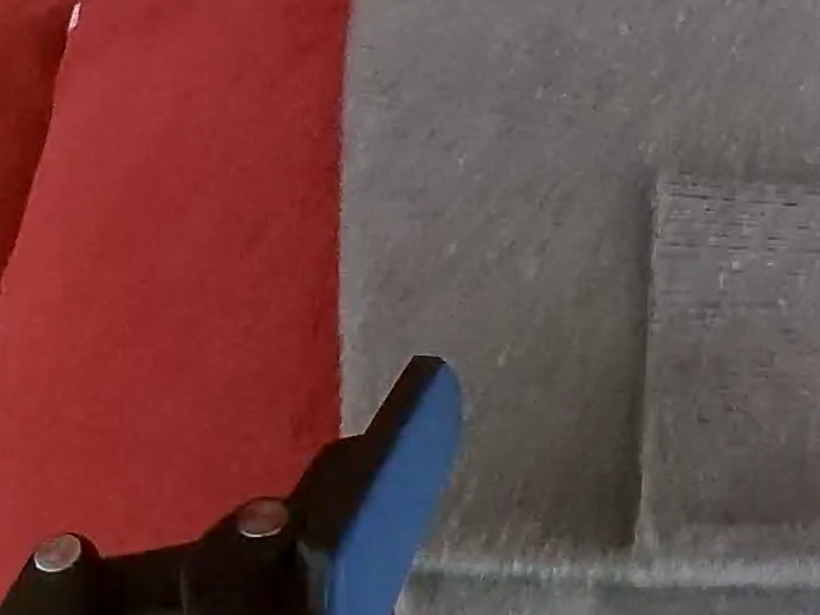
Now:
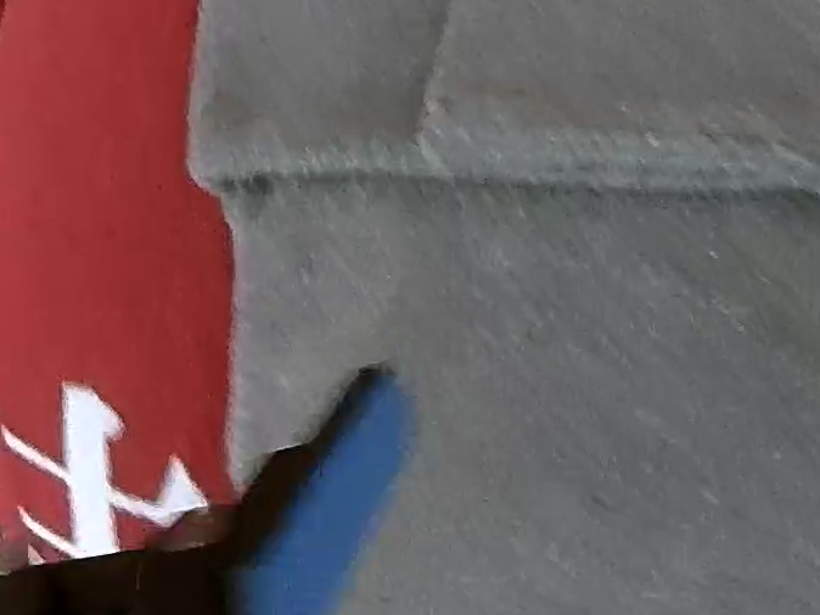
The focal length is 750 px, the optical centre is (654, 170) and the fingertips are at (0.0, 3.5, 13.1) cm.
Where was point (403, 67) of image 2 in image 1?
[600, 461]
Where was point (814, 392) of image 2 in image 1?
out of view
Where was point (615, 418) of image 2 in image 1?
out of view
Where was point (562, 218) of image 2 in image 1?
[763, 610]
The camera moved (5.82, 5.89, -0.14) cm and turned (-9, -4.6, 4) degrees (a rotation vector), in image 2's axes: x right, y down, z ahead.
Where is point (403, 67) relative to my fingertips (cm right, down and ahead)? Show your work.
Same point in image 1: (600, 461)
Lens distortion: small
Without the rotation = (600, 461) rotated by (9, 4.6, -4) degrees = (677, 333)
Disparity in x = 677 - 403 = 274 px
Pixels from centre = 677 - 654 = 23 px
Depth = (focal length * move right - pixels from centre * move ahead) / disparity = (750 * 5.82 - 23 * (-0.14)) / 274 = (4365 - (-3.22)) / 274 = 4368.22 / 274 = 15.9 cm
Right of the camera: about -5.6 cm
Down from the camera: about -2.3 cm
Offset = (right, down, depth) - fingertips = (-5.6, -2.3, 15.9) - (0.0, 3.5, 13.1) = (-5.6, -5.8, 2.8) cm
Would the fingertips close on that exact spot? no
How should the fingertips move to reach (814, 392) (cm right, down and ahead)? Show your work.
Same point in image 1: out of view, so can't triangulate
Depth: about 14.1 cm
Right of the camera: about 3.2 cm
Down from the camera: about 4.4 cm
Offset = (right, down, depth) - fingertips = (3.2, 4.4, 14.1) - (0.0, 3.5, 13.1) = (3.2, 0.9, 1.0) cm
Would the fingertips close on that exact spot? maybe
